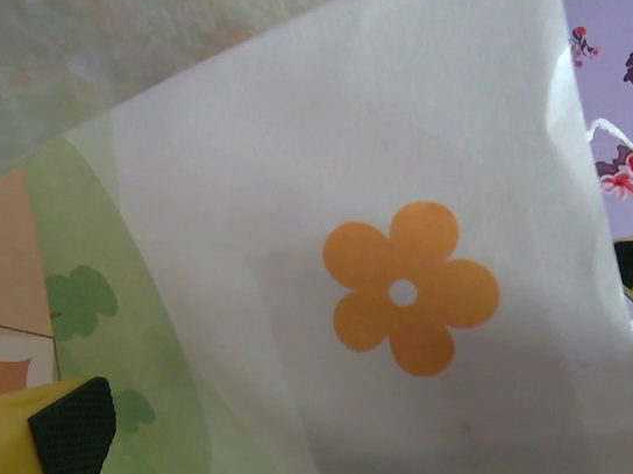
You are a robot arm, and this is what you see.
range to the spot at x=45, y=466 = 0.08 m
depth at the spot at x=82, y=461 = 0.09 m
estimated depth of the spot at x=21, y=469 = 0.07 m
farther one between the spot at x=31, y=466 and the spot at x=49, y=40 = the spot at x=49, y=40
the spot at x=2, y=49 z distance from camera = 0.27 m
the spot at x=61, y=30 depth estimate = 0.30 m
